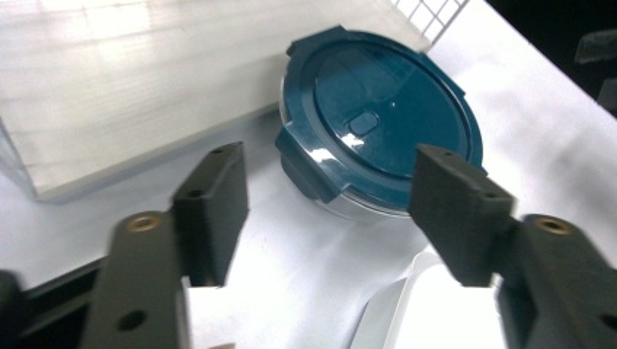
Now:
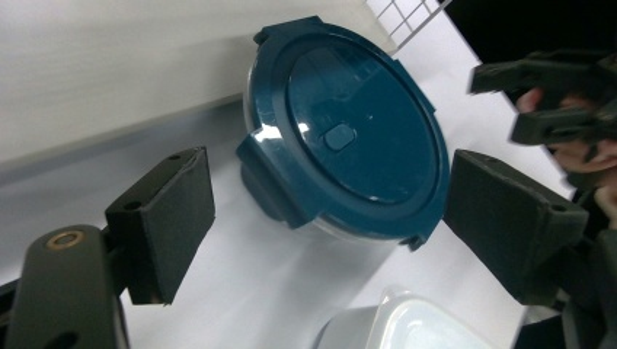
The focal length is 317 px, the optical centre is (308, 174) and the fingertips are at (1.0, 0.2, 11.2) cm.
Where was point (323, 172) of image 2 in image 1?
[348, 153]
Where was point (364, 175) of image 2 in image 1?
[388, 153]
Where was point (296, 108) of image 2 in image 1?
[322, 103]
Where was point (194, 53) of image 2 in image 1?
[241, 72]
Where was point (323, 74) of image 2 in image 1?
[348, 73]
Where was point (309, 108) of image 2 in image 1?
[334, 102]
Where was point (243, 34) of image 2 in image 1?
[281, 51]
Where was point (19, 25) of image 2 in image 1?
[117, 70]
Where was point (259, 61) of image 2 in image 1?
[289, 69]
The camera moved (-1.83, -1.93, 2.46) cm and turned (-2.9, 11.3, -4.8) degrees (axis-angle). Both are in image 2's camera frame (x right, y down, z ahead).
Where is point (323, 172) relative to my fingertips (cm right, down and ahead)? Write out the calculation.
Same point in image 1: (348, 153)
Lens distortion: small
Corrected for the turn = (348, 153) rotated by (2.9, -11.3, 4.8) degrees = (288, 138)
Disparity in x = 288 - 323 = -35 px
Pixels from centre = 288 - 308 = -20 px
Depth = (focal length * move right - pixels from centre * move ahead) / disparity = (317 * (-1.83) - (-20) * 2.46) / (-35) = (-580.11 - (-49.2)) / (-35) = -530.91 / (-35) = 15.2 cm
Right of the camera = (x - centre x) * depth / focal length = (323 - 308) * 15.2 / 317 = 0.7 cm
Down from the camera = (y - centre y) * depth / focal length = (172 - 174) * 15.2 / 317 = -0.1 cm
Offset = (right, down, depth) - fingertips = (0.7, -0.1, 15.2) - (1.0, 0.2, 11.2) = (-0.3, -0.3, 4.0) cm
Between the fingers? no
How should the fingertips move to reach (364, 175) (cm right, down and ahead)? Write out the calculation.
Same point in image 1: (388, 153)
Lens distortion: small
Corrected for the turn = (388, 153) rotated by (2.9, -11.3, 4.8) degrees = (326, 142)
Disparity in x = 326 - 364 = -38 px
Pixels from centre = 326 - 308 = 18 px
Depth = (focal length * move right - pixels from centre * move ahead) / disparity = (317 * (-1.83) - 18 * 2.46) / (-38) = (-580.11 - 44.28) / (-38) = -624.39 / (-38) = 16.4 cm
Right of the camera = (x - centre x) * depth / focal length = (364 - 308) * 16.4 / 317 = 2.9 cm
Down from the camera = (y - centre y) * depth / focal length = (175 - 174) * 16.4 / 317 = 0.1 cm
Offset = (right, down, depth) - fingertips = (2.9, 0.1, 16.4) - (1.0, 0.2, 11.2) = (1.9, -0.1, 5.2) cm
Between the fingers? no
